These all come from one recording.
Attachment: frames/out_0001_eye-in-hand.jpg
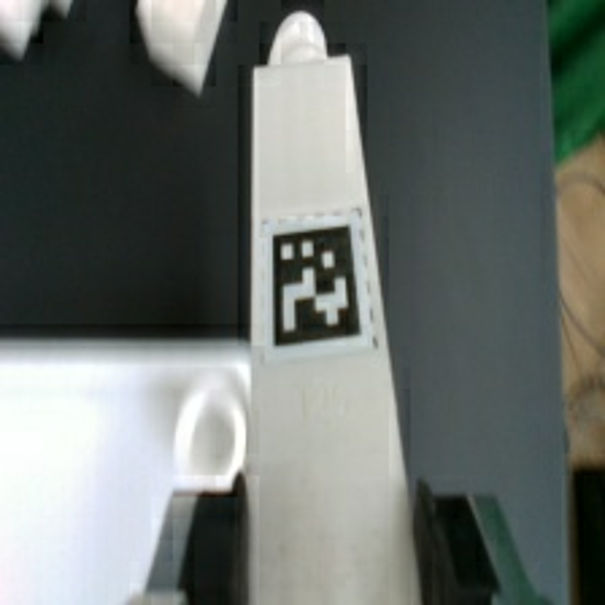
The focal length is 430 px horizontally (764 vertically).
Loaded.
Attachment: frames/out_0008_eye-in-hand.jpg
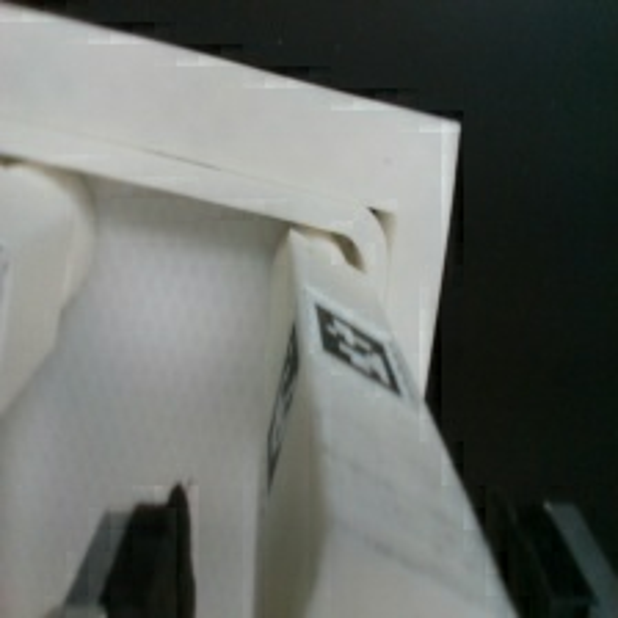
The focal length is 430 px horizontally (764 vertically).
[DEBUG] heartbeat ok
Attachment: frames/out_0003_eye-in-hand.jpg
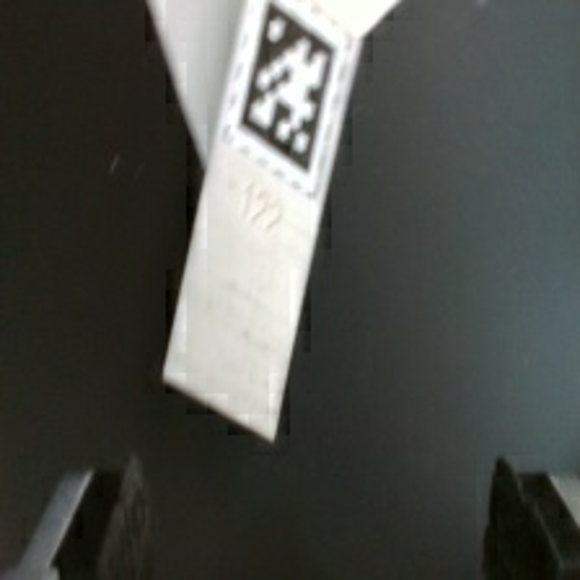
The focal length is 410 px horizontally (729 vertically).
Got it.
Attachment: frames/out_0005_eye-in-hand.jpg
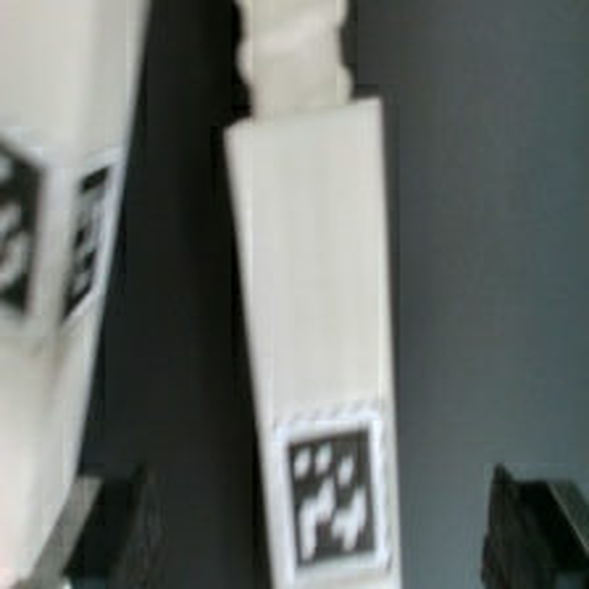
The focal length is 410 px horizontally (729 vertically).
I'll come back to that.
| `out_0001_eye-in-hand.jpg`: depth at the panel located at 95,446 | 21 cm |
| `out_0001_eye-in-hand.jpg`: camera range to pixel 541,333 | 23 cm |
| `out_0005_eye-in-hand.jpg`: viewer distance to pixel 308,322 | 10 cm |
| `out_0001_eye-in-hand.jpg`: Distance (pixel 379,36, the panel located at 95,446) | 20 cm |
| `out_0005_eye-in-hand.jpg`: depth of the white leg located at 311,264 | 10 cm |
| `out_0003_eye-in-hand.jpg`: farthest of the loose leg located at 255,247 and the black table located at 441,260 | the black table |
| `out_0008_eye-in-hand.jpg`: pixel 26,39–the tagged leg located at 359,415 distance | 13 cm |
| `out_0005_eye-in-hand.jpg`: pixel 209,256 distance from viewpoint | 13 cm |
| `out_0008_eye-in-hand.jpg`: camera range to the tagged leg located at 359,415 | 8 cm |
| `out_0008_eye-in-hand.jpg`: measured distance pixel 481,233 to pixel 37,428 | 20 cm |
